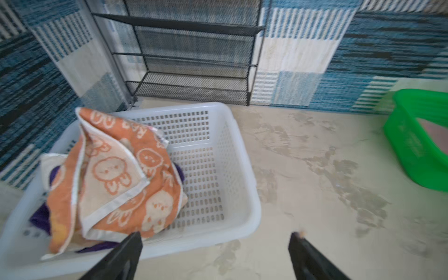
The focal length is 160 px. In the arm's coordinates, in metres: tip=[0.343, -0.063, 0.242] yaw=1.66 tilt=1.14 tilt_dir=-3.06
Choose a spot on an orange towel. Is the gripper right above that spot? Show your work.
Orange towel: pixel (116, 174)
Going straight down, the gripper lands at: (212, 254)
Offset right in the picture ≈ -0.155 m
Offset up in the picture ≈ 0.094 m
Picture right, in the arm's axes = (cos(yaw), sin(yaw)) = (cos(1.66), sin(1.66)) = (-0.089, 0.996)
Picture up, in the arm's axes = (-sin(yaw), cos(yaw)) = (-0.996, -0.089)
Move = offset right * picture right + offset up * picture up = -0.155 * (-0.089, 0.996) + 0.094 * (-0.996, -0.089) = (-0.080, -0.163) m
New position = tip + move = (0.343, -0.063) + (-0.080, -0.163) = (0.263, -0.226) m
Distance to move = sqrt((-0.080)^2 + (-0.163)^2) = 0.182 m
Lined up (within 0.02 m)? 0.182 >= 0.02, so no
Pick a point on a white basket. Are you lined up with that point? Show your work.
White basket: pixel (194, 245)
Going straight down, the gripper lands at: (212, 254)
Offset right in the picture ≈ -0.024 m
Offset up in the picture ≈ 0.004 m
Picture right, in the arm's axes = (cos(yaw), sin(yaw)) = (cos(1.66), sin(1.66)) = (-0.089, 0.996)
Picture up, in the arm's axes = (-sin(yaw), cos(yaw)) = (-0.996, -0.089)
Move = offset right * picture right + offset up * picture up = -0.024 * (-0.089, 0.996) + 0.004 * (-0.996, -0.089) = (-0.002, -0.024) m
New position = tip + move = (0.343, -0.063) + (-0.002, -0.024) = (0.341, -0.087) m
Distance to move = sqrt((-0.002)^2 + (-0.024)^2) = 0.024 m
Lined up (within 0.02 m)? 0.024 >= 0.02, so no
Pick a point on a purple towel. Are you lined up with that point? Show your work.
Purple towel: pixel (40, 215)
Going straight down, the gripper lands at: (212, 254)
Offset right in the picture ≈ -0.254 m
Offset up in the picture ≈ 0.042 m
Picture right, in the arm's axes = (cos(yaw), sin(yaw)) = (cos(1.66), sin(1.66)) = (-0.089, 0.996)
Picture up, in the arm's axes = (-sin(yaw), cos(yaw)) = (-0.996, -0.089)
Move = offset right * picture right + offset up * picture up = -0.254 * (-0.089, 0.996) + 0.042 * (-0.996, -0.089) = (-0.019, -0.257) m
New position = tip + move = (0.343, -0.063) + (-0.019, -0.257) = (0.324, -0.320) m
Distance to move = sqrt((-0.019)^2 + (-0.257)^2) = 0.258 m
Lined up (within 0.02 m)? 0.258 >= 0.02, so no
